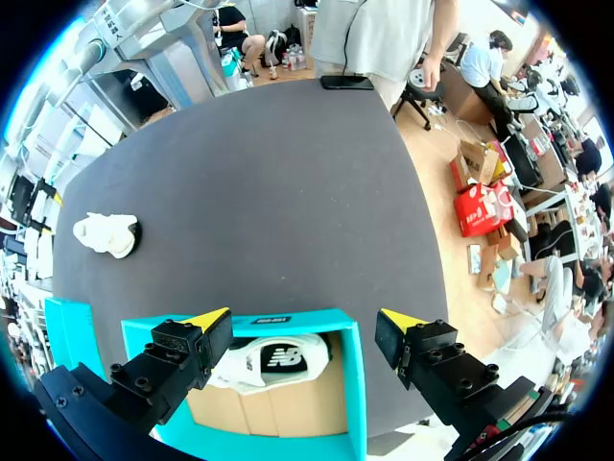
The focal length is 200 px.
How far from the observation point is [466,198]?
1.024m

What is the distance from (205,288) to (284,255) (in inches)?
6.86

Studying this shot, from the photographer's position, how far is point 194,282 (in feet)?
1.194

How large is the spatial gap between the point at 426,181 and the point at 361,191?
116.8 cm

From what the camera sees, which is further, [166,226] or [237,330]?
[166,226]

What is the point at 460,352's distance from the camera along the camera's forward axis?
1.92 inches

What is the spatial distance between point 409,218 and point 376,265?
12.5cm

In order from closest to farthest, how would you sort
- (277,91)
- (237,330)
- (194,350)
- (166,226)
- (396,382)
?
(194,350), (237,330), (396,382), (166,226), (277,91)

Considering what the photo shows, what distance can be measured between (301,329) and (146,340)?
310 mm

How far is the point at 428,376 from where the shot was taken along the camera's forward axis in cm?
4.5

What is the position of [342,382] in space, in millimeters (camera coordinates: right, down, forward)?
(69, 278, 305)

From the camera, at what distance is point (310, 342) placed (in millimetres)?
250

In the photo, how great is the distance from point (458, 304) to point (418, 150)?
1175 mm

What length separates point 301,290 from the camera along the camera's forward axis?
1.169 ft

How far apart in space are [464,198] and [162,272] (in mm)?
1592

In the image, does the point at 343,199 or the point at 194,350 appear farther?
the point at 343,199

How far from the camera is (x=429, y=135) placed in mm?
1347

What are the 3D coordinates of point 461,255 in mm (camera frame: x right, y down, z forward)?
(1091, 146, 1103)

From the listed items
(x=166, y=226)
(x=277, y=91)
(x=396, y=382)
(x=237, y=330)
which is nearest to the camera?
(x=237, y=330)

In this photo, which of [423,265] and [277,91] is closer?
[423,265]

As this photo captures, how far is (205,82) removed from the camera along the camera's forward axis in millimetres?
685

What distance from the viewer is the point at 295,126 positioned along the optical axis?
450 mm

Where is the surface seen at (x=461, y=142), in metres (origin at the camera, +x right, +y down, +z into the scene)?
(1.135, -0.670, 1.031)
